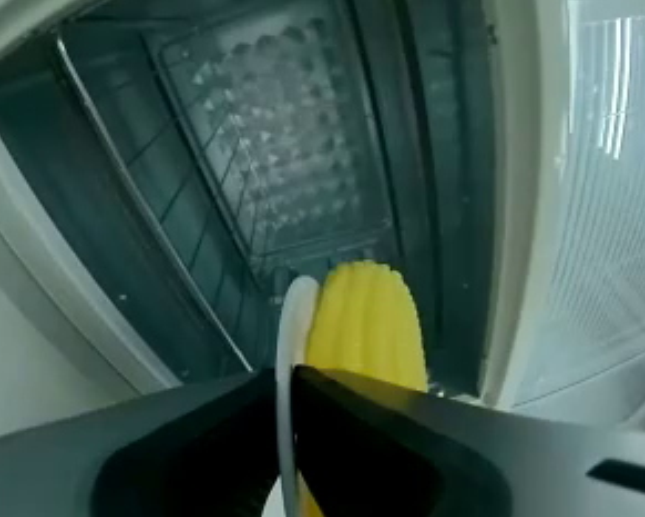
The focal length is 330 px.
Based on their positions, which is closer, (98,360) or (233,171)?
(98,360)

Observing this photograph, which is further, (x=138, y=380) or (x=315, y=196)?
(x=315, y=196)

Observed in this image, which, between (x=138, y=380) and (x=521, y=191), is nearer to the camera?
(x=521, y=191)

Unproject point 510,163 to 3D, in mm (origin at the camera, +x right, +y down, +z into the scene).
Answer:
(86, -40, 139)

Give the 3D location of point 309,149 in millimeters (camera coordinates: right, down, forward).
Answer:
(-14, -127, 378)

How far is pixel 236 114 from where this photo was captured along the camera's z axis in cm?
34.1

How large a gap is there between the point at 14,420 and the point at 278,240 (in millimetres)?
350

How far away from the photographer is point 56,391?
161 mm

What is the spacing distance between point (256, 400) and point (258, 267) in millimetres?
374

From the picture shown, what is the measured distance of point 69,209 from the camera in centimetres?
16.1

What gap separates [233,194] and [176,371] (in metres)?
0.23

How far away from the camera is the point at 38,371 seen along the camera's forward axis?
0.500 feet

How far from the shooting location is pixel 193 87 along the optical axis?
309 mm

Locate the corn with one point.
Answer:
(362, 325)

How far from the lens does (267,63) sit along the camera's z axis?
31.0 centimetres

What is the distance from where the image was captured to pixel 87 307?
17.8cm

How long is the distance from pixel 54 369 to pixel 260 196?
29.7cm

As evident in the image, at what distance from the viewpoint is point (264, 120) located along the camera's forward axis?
0.35 meters
